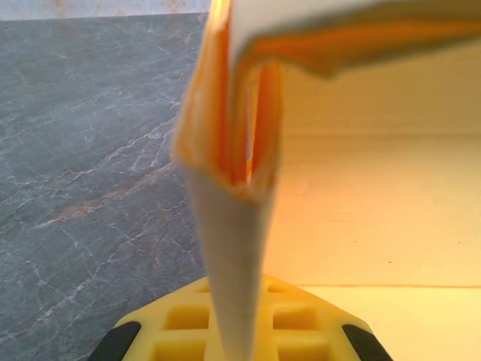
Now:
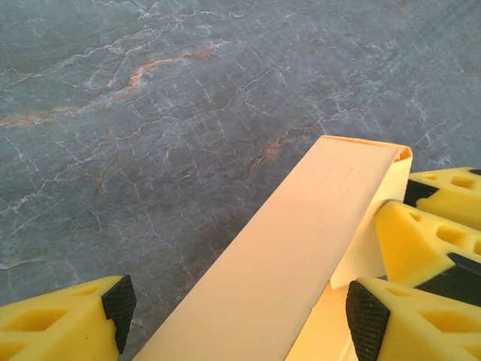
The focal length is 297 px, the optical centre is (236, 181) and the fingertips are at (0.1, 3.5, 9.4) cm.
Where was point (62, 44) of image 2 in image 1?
[109, 142]
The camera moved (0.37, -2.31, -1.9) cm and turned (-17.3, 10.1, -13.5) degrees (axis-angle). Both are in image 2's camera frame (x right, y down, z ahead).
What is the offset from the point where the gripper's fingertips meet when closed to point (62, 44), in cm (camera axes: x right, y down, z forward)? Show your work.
Match in image 1: (109, 142)
Lens distortion: small
Corrected for the turn = (109, 142) rotated by (17.3, -10.1, 13.5) degrees = (50, -9)
Shift in y = -9 - 44 = -53 px
Pixels from centre = -9 - 181 = -190 px
Depth = (focal length × move down - pixels from centre × move ahead) / shift = (297 × (-2.31) - (-190) × (-1.9)) / (-53) = (-686.07 - 361) / (-53) = -1047.07 / (-53) = 19.8 cm
Right of the camera ≈ -11.8 cm
Down from the camera ≈ -9.2 cm
From the fingertips = (right, down, depth) - fingertips = (-11.8, -9.2, 19.8) - (0.1, 3.5, 9.4) = (-11.9, -12.7, 10.4) cm
Would closing now pinch that exact spot? no
